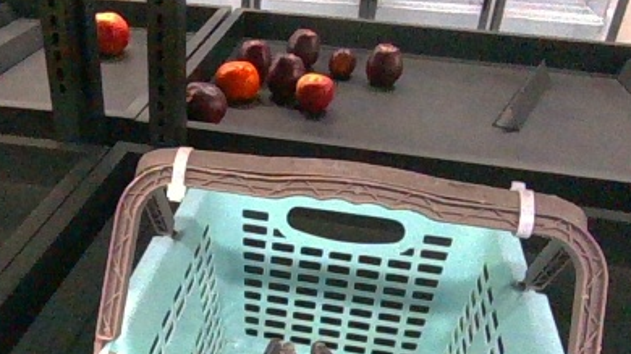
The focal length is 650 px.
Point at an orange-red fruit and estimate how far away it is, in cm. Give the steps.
Position in the image: (235, 78)
Endpoints: (227, 63), (252, 99)
Size in the image = sqrt((252 - 227)^2 + (99 - 63)^2) = 44 px
True size: about 8.5 cm
Distance from the camera = focal length * true size / size in the image = 650 * 8.5 / 44 = 125.6 cm
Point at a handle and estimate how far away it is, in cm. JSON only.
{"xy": [243, 175], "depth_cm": 38.8}
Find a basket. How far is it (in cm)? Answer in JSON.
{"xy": [347, 256], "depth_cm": 60.3}
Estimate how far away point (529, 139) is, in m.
1.171
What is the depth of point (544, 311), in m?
0.439
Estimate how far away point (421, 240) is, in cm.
57.4
